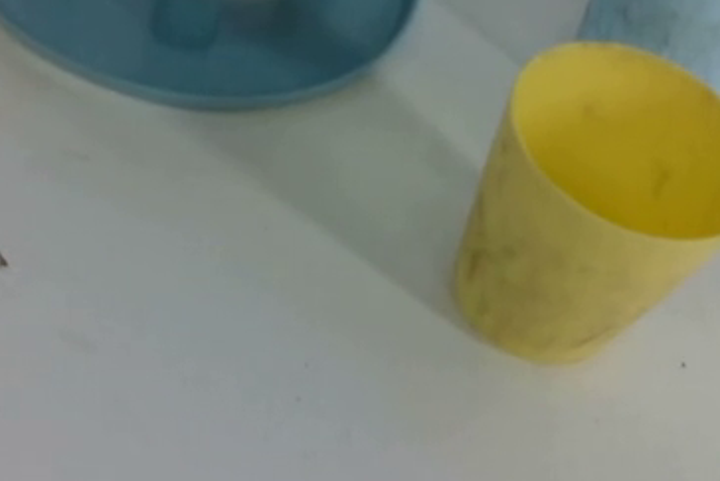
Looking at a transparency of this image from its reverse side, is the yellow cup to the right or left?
left
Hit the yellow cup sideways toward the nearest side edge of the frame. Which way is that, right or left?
right
